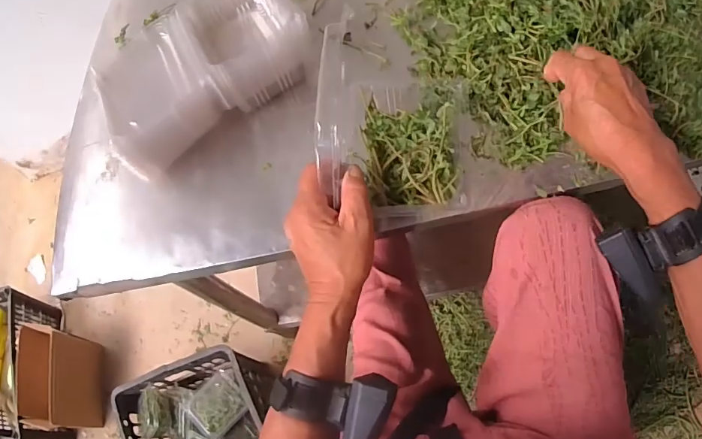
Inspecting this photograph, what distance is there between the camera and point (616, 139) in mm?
293

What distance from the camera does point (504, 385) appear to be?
429 millimetres

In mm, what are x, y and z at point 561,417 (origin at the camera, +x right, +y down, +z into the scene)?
(190, 194, 379)

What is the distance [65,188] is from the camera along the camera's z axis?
51.2 cm

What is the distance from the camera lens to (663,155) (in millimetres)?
274

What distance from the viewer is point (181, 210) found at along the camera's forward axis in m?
0.463

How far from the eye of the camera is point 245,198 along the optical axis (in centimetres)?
45.7

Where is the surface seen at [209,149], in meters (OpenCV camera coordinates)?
(-0.160, -0.074, 0.496)

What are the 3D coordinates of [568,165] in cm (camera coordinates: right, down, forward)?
(21.2, -5.3, 41.5)

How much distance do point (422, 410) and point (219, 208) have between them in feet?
1.117

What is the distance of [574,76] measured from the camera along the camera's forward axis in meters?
0.315

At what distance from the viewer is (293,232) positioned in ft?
1.236

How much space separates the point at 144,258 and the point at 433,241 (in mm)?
692

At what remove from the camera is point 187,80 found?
0.423 m

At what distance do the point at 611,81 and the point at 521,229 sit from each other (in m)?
0.162
